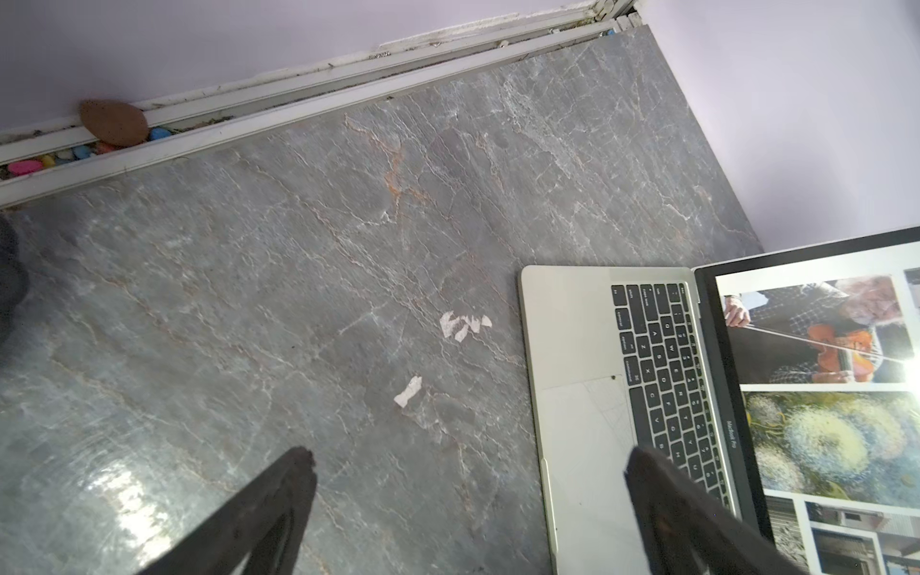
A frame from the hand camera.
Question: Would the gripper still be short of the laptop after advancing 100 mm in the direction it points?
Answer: yes

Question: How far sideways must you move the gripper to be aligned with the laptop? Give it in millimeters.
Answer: right 263 mm

